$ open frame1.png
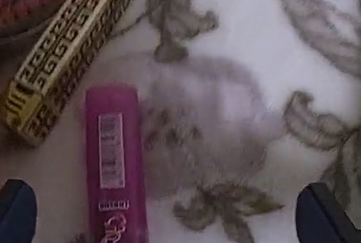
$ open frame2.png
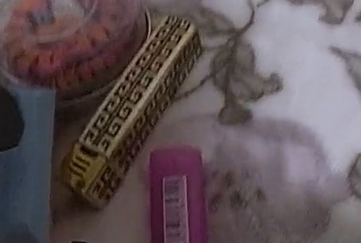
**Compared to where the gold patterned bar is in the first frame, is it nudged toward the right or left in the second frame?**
Right

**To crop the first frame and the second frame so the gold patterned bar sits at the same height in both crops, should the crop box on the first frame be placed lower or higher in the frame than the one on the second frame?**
Higher

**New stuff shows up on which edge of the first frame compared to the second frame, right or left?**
Right

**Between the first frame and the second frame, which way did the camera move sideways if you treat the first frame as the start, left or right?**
Left

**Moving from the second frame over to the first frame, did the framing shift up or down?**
Down

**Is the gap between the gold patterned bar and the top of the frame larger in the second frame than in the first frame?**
Yes

